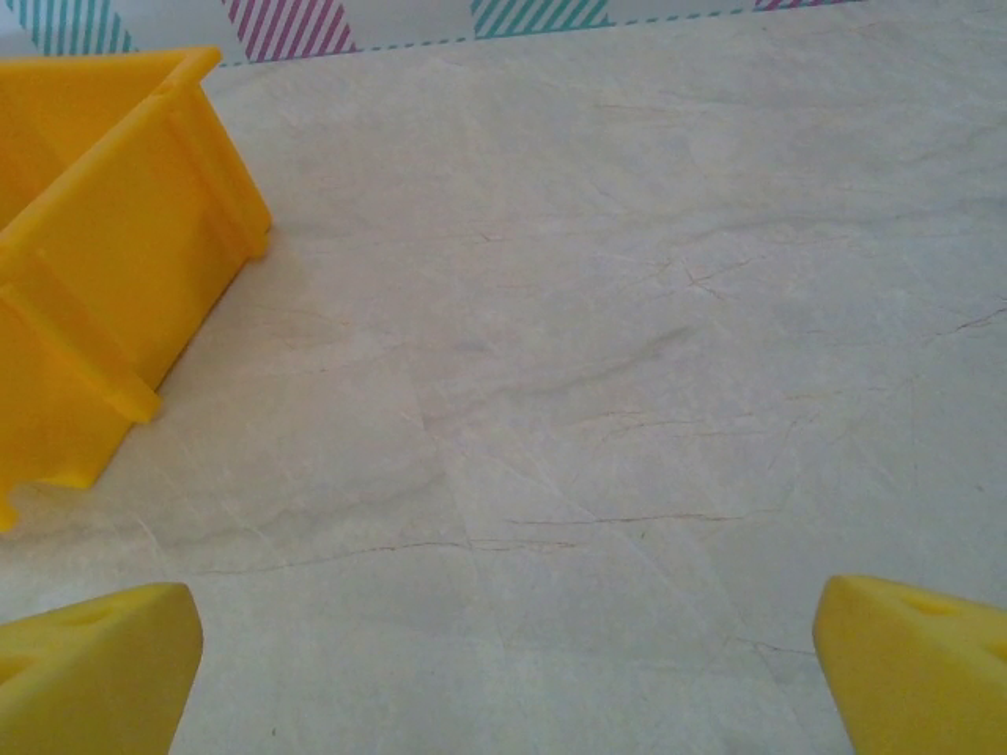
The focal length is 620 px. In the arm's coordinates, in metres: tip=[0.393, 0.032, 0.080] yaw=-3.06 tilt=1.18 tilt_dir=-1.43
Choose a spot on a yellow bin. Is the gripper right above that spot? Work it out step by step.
Yellow bin: at (134, 213)
Going straight down, the gripper lands at: (547, 718)
Gap right in the image ≈ -0.128 m
Gap up in the image ≈ 0.145 m
Image right, in the arm's axes = (cos(yaw), sin(yaw)) = (cos(-3.06), sin(-3.06)) = (-0.997, -0.082)
Image up, in the arm's axes = (-sin(yaw), cos(yaw)) = (0.082, -0.997)
Move = gap right × image right + gap up × image up = -0.128 × (-0.997, -0.082) + 0.145 × (0.082, -0.997) = (0.140, -0.134) m
Target = tip + move = (0.393, 0.032) + (0.140, -0.134) = (0.533, -0.102) m
Length of the move = √(0.140² + (-0.134)²) = 0.194 m
Lined up (within 0.02 m)? 0.194 ≥ 0.02, so no
